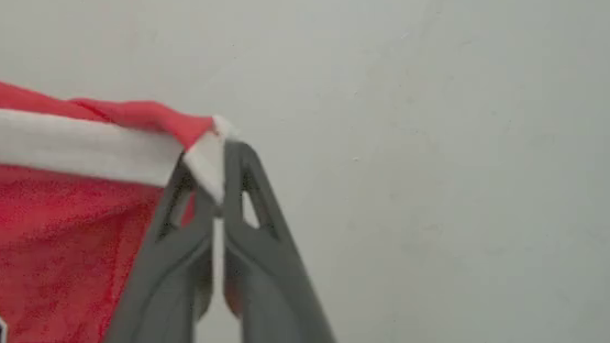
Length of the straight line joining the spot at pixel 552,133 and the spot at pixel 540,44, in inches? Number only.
3
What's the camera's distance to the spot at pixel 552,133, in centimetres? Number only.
42
